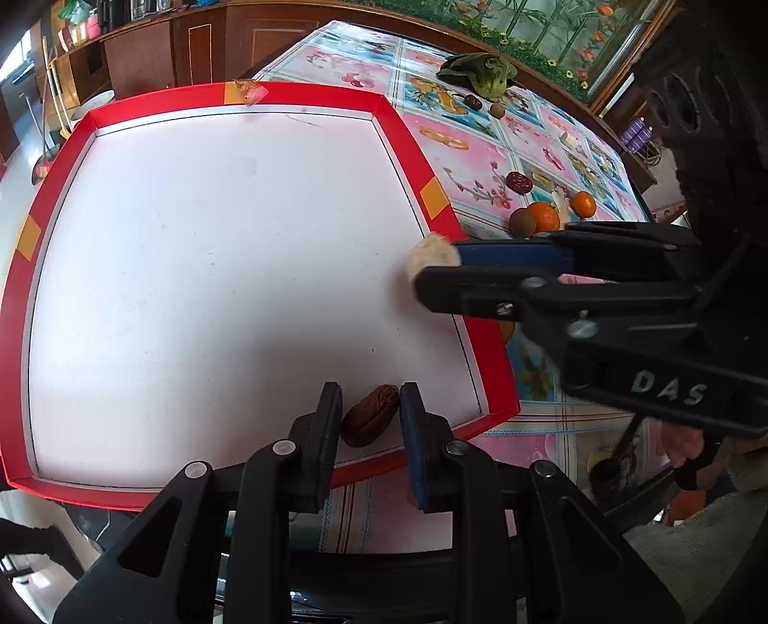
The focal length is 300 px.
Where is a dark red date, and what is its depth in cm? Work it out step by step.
Position in the image: (370, 416)
Edges: (358, 402), (385, 429)
Apparent span = √((385 − 358)² + (429 − 402)²) = 38 px
True span ≈ 1.6 cm
Distance = focal length × true span ÷ apparent span = 300 × 1.6 ÷ 38 = 12.6 cm
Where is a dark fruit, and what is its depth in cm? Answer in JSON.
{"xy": [473, 101], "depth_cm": 30.4}
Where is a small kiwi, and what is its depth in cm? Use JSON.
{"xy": [498, 109], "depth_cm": 31.2}
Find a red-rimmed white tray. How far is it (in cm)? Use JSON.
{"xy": [413, 159], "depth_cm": 18.6}
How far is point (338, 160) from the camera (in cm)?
18.8
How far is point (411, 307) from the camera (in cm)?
15.8
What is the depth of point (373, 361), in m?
0.14
